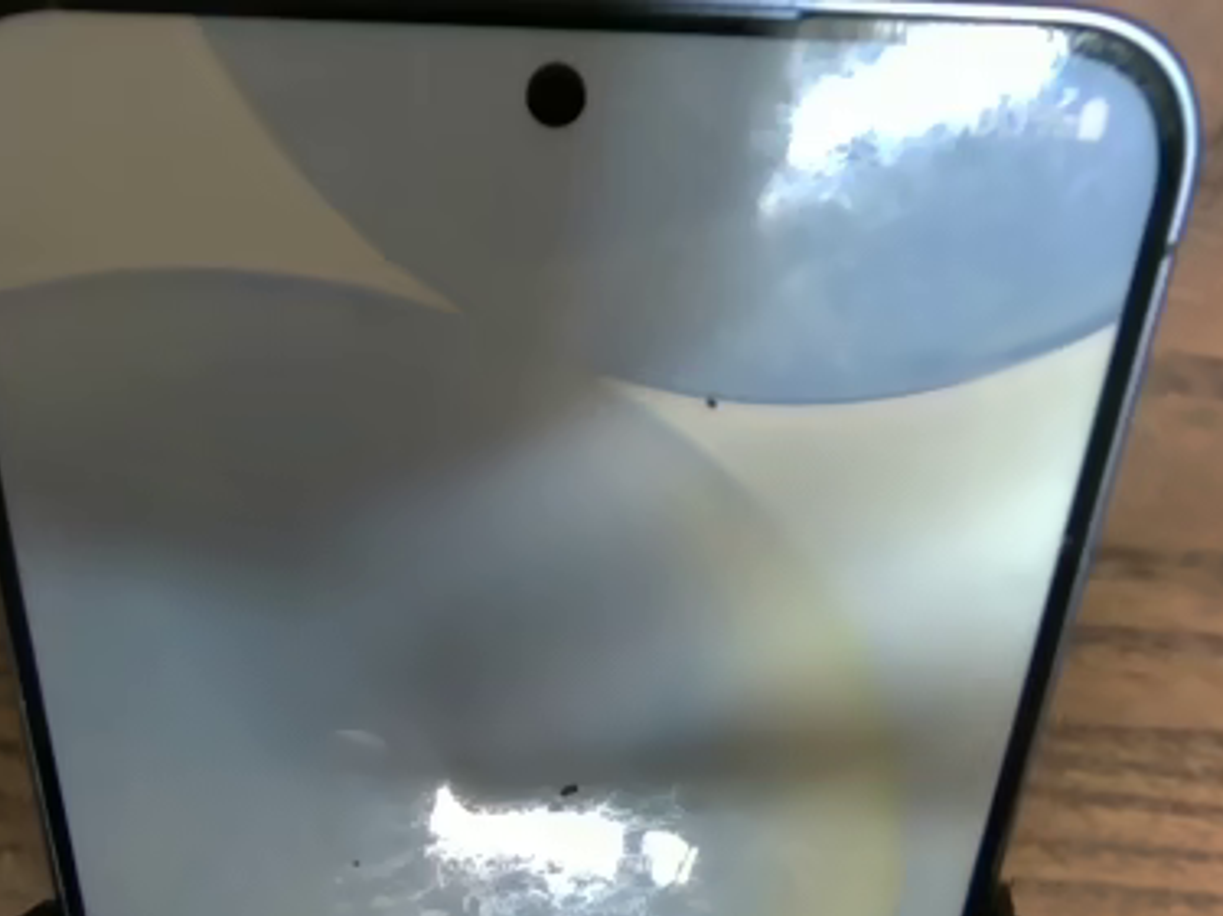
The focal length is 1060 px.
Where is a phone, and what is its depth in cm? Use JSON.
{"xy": [552, 340], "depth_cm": 6.6}
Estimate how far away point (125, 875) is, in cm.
8.3
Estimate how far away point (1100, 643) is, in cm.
8.9
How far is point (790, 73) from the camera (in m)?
0.060
